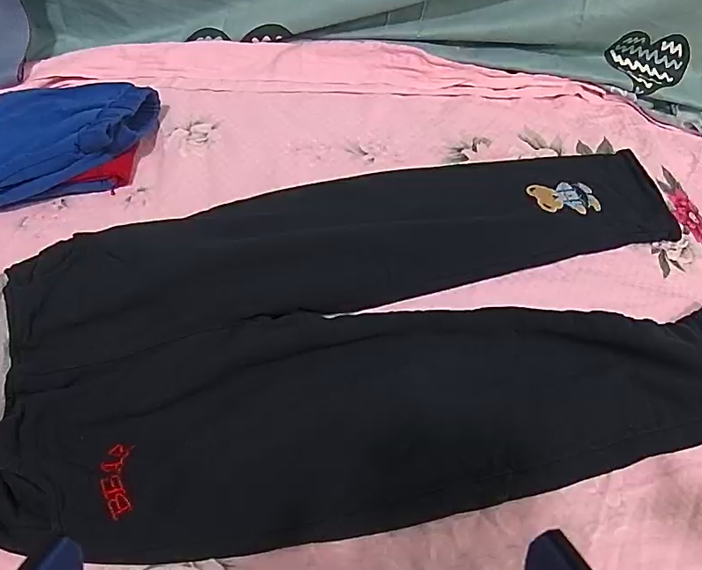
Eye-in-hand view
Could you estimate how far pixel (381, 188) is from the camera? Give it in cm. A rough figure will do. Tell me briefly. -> The z-distance from the camera to pixel (381, 188) is 49 cm.
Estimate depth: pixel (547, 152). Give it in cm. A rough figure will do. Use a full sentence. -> The estimated depth of pixel (547, 152) from the camera is 57 cm.
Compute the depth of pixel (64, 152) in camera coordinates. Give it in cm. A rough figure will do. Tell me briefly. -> The photo places pixel (64, 152) at a depth of 44 cm.
